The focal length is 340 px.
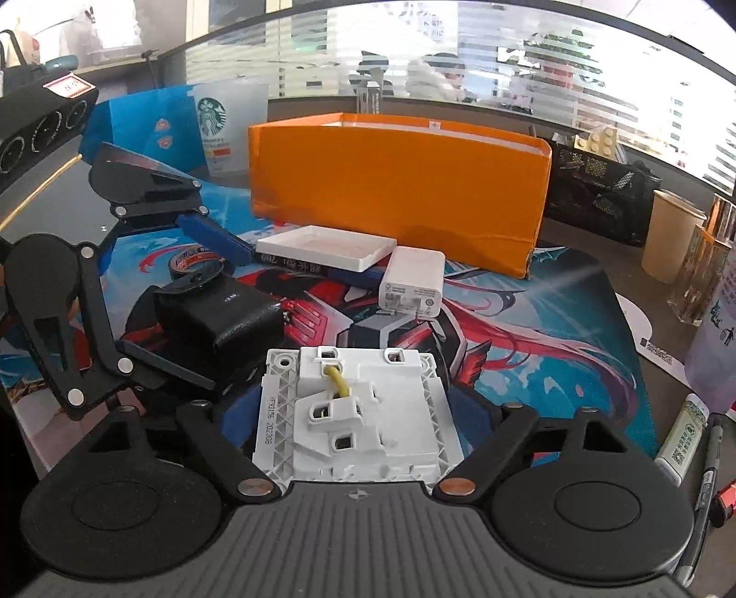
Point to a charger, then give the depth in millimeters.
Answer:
[414,280], 209 millimeters

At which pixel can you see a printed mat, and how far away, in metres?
(574, 322), 0.210 metres

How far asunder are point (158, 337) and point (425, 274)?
0.177 m

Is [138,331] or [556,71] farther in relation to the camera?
[556,71]

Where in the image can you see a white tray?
(326,248)

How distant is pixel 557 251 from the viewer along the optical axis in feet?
1.012

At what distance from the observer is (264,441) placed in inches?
4.28

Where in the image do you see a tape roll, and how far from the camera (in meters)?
[193,259], 0.267 meters

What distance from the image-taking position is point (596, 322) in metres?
0.209

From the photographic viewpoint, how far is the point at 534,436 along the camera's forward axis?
0.077 m

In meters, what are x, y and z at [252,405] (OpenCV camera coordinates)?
(-0.036, 0.035, 0.113)

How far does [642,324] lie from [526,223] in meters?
0.133

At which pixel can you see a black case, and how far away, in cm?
[221,317], 16.4 cm

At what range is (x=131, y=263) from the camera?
280mm

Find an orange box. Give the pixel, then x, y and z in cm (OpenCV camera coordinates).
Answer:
[400, 180], at (3.7, -10.0, 26.1)

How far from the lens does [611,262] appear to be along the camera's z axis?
30.0 cm

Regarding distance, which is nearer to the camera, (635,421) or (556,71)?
(635,421)

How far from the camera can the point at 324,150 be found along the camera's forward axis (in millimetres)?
278

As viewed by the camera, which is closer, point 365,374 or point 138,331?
point 365,374

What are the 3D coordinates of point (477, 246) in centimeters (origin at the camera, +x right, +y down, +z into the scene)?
(9.8, -4.7, 25.9)

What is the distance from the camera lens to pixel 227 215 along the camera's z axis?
0.370 meters

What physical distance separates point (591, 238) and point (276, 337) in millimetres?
403

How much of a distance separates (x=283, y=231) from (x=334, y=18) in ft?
1.660
